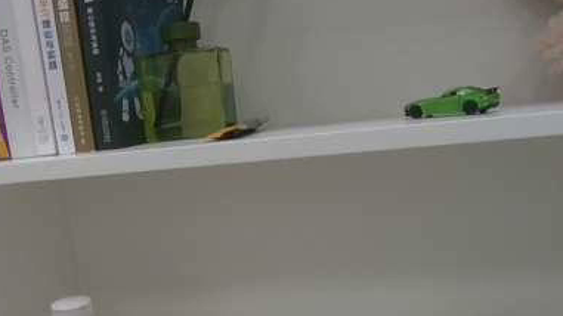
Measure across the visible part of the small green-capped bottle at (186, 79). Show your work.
Physical size: about 9.4 cm
Endpoints: (140, 85), (231, 74)
Apparent size = sqrt((231 - 140)^2 + (85 - 74)^2) = 92 px
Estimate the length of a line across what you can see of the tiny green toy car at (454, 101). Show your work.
Physical size: about 7.8 cm
Endpoints: (406, 105), (499, 98)
Apparent size = sqrt((499 - 406)^2 + (105 - 98)^2) = 93 px
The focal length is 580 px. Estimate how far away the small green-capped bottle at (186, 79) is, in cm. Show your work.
Depth = focal length * physical size / apparent size = 580 * 9.4 / 92 = 59.3 cm
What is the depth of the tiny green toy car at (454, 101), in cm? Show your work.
Depth = focal length * physical size / apparent size = 580 * 7.8 / 93 = 48.6 cm
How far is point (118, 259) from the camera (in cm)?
77.0
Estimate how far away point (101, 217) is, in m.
0.763
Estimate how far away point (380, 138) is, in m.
0.456
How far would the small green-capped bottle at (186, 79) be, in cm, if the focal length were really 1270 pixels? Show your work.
Depth = focal length * physical size / apparent size = 1270 * 9.4 / 92 = 129.8 cm
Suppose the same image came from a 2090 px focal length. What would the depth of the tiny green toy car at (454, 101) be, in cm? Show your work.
Depth = focal length * physical size / apparent size = 2090 * 7.8 / 93 = 175.3 cm
